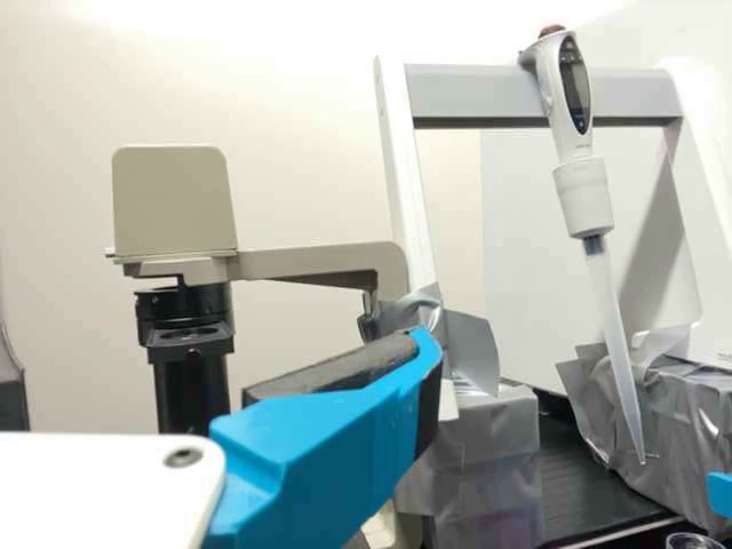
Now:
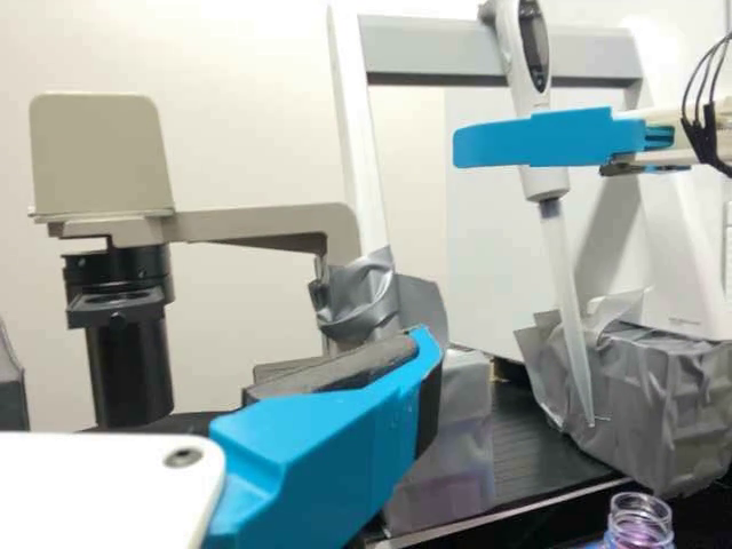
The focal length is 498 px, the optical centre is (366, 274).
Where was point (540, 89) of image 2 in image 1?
[581, 131]
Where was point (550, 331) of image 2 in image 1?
[594, 364]
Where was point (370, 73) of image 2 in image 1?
[416, 118]
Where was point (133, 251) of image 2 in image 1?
[200, 288]
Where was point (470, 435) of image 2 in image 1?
[519, 470]
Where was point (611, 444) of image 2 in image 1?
[661, 482]
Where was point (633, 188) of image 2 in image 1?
[675, 223]
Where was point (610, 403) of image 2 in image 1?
[659, 439]
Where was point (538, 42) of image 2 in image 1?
[578, 87]
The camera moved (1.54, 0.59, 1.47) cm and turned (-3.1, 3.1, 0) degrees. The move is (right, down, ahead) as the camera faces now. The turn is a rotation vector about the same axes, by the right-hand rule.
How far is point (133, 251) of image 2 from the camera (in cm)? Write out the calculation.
Same point in image 1: (200, 288)
Lens distortion: small
With the camera's turn undone = (200, 288) rotated by (3.1, -3.1, 0) degrees = (169, 261)
Disparity in x = 169 - 133 = 36 px
Pixels from centre = 169 - 366 = -197 px
Depth = (focal length * move right - pixels from centre * move ahead) / disparity = (498 * 1.54 - (-197) * 1.47) / 36 = (766.92 - (-289.59)) / 36 = 1056.51 / 36 = 29.3 cm
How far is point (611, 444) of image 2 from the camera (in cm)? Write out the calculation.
Same point in image 1: (661, 482)
Lens distortion: small
With the camera's turn undone = (661, 482) rotated by (3.1, -3.1, 0) degrees = (620, 445)
Disparity in x = 620 - 611 = 9 px, too small to triangulate
Depth ≈ 43.5 cm
